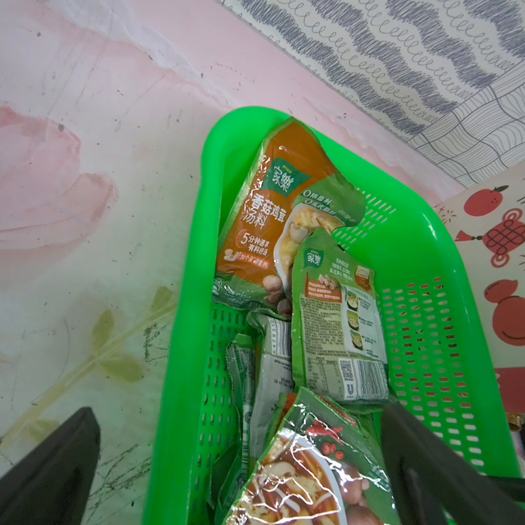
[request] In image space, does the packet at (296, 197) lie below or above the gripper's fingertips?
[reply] above
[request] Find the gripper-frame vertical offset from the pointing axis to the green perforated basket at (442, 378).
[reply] down: 4.5 inches
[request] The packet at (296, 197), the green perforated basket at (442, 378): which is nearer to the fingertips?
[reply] packet
